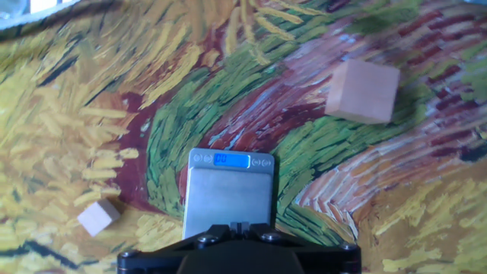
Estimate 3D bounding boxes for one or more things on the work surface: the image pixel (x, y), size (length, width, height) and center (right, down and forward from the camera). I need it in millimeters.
1. wooden cube: [361, 91], [63, 63, 60], [134, -49, 405] mm
2. wooden cube: [100, 214], [34, 31, 28], [-171, 95, 416] mm

